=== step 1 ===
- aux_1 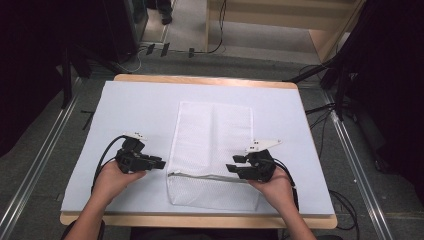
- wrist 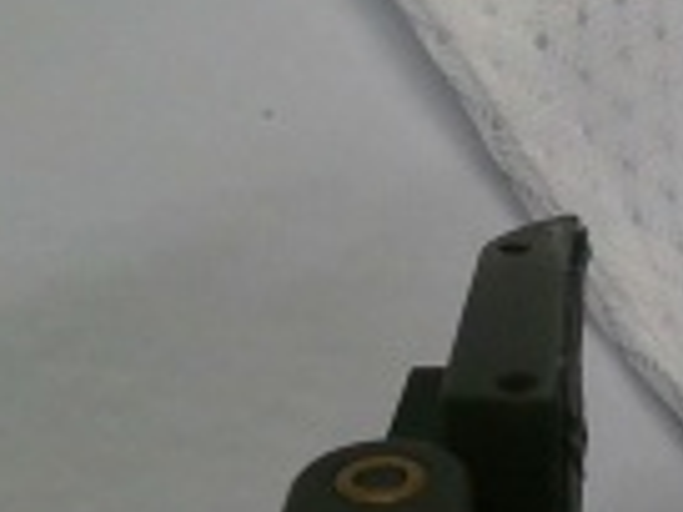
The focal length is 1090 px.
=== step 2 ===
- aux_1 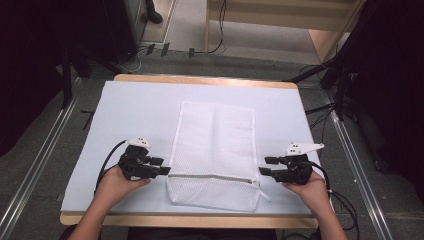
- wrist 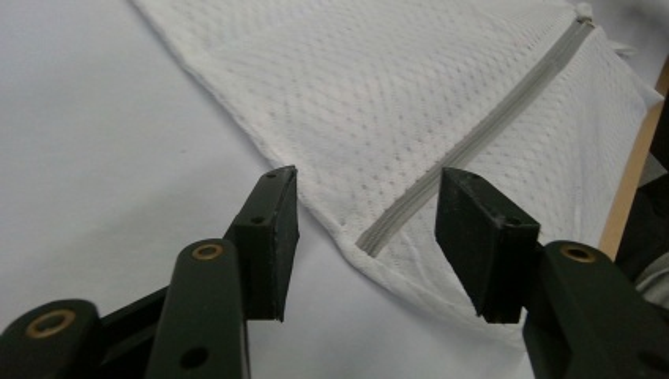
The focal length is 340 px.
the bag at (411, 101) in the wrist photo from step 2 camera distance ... 17.4 cm
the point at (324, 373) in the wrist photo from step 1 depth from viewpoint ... 12.6 cm
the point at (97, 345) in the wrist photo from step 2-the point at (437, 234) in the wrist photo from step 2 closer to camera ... the point at (97, 345) in the wrist photo from step 2
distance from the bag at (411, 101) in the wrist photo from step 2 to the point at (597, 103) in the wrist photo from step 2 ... 16.3 cm
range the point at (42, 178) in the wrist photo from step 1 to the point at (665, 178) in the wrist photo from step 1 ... 7.5 cm
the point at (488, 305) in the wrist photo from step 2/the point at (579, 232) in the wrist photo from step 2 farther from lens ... the point at (579, 232) in the wrist photo from step 2
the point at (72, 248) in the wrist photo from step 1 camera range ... 12.6 cm
